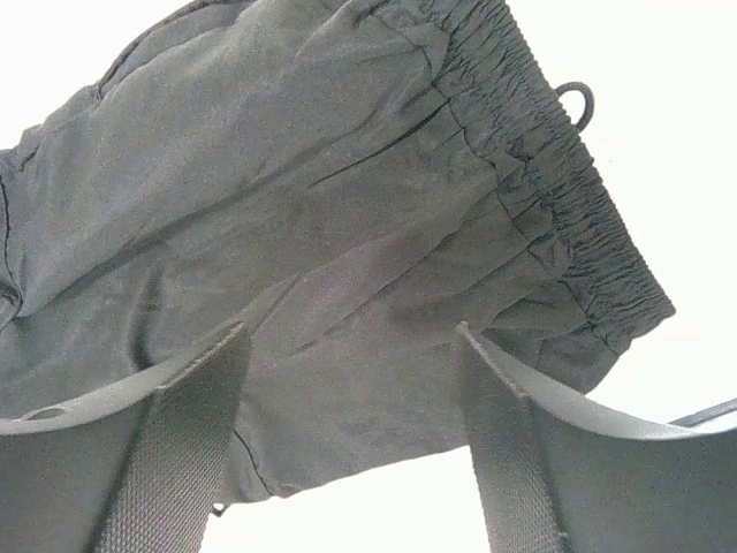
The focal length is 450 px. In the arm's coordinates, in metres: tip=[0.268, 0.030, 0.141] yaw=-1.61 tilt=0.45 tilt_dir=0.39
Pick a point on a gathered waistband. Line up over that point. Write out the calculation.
Gathered waistband: pixel (541, 173)
Spot straight below the gripper: (401, 213)
Offset right in the image ~ 0.069 m
Offset up in the image ~ 0.031 m
Image right, in the arm's axes = (cos(yaw), sin(yaw)) = (cos(-1.61), sin(-1.61)) = (-0.039, -0.999)
Image up, in the arm's axes = (-sin(yaw), cos(yaw)) = (0.999, -0.039)
Move = offset right * image right + offset up * image up = 0.069 * (-0.039, -0.999) + 0.031 * (0.999, -0.039) = (0.028, -0.070) m
Goal = tip + move = (0.268, 0.030) + (0.028, -0.070) = (0.296, -0.040) m
Distance to move = sqrt(0.028**2 + (-0.070)**2) = 0.075 m
Lined up to begin with (within 0.02 m)? 0.075 >= 0.02, so no
